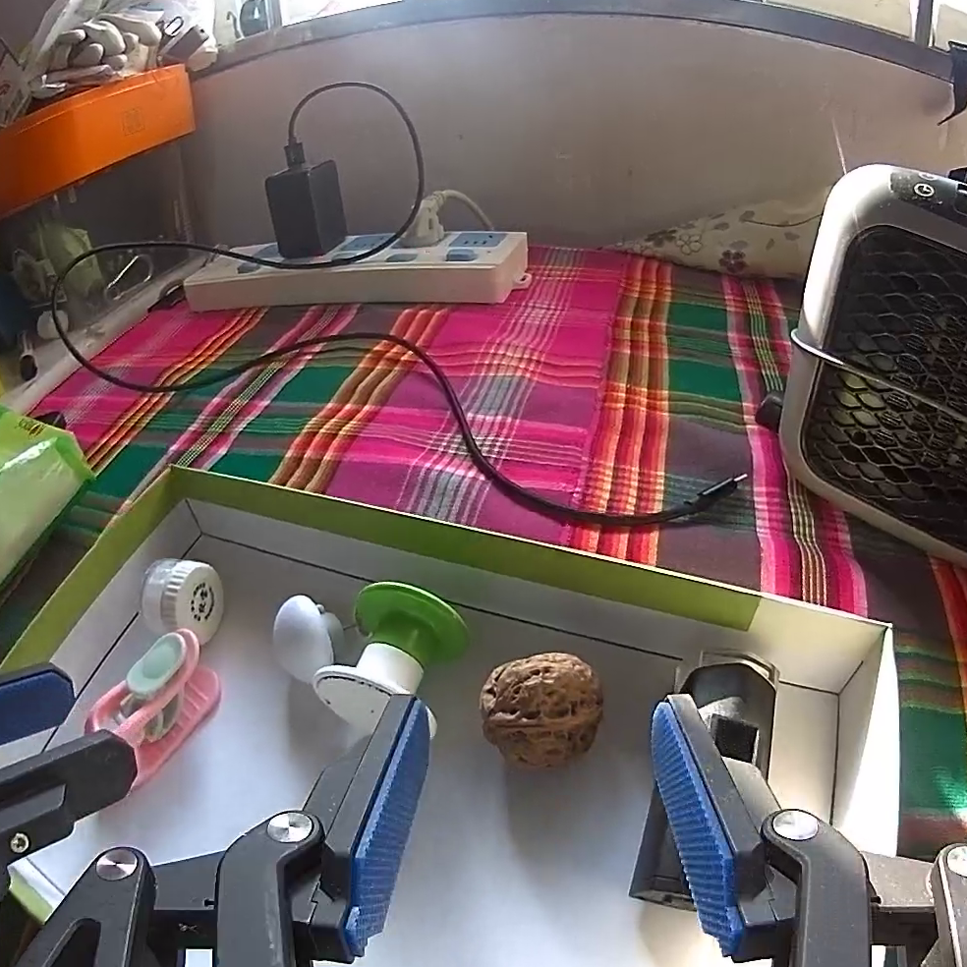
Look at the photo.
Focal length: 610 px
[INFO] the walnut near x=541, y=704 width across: 3 cm
